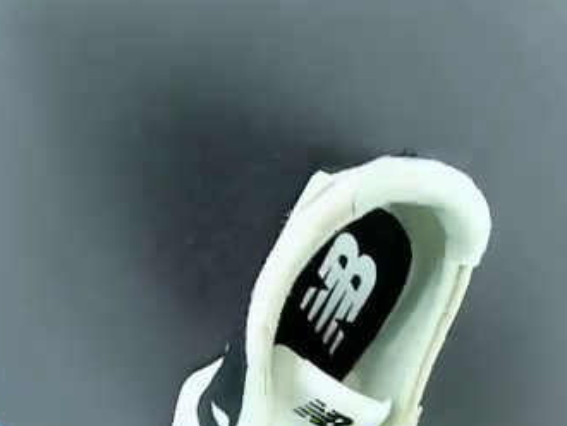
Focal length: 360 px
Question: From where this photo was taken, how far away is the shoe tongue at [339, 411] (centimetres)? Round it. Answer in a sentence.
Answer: From the lens, the shoe tongue at [339, 411] is about 12 cm away.

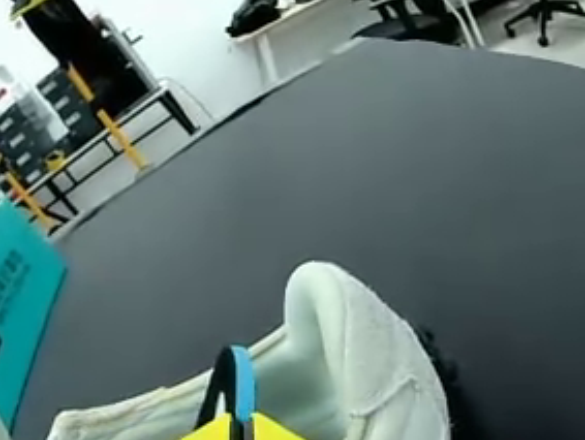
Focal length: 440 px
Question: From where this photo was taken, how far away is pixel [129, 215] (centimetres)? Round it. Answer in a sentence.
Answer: From the lens, pixel [129, 215] is about 67 cm away.

